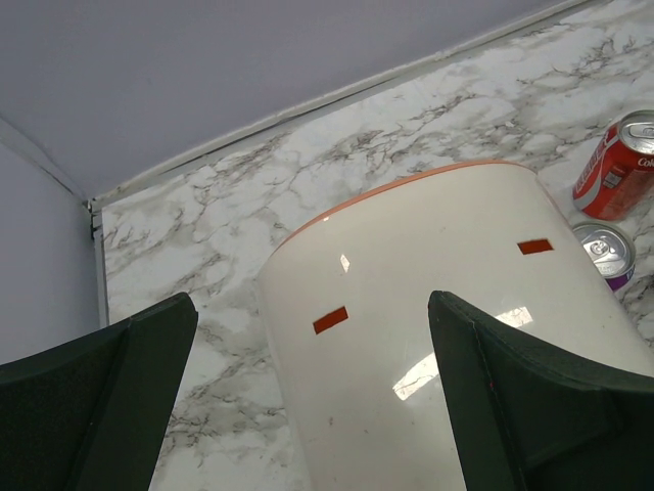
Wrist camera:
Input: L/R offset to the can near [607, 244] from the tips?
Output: Right: 237mm.
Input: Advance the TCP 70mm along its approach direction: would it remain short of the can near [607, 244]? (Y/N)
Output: Y.
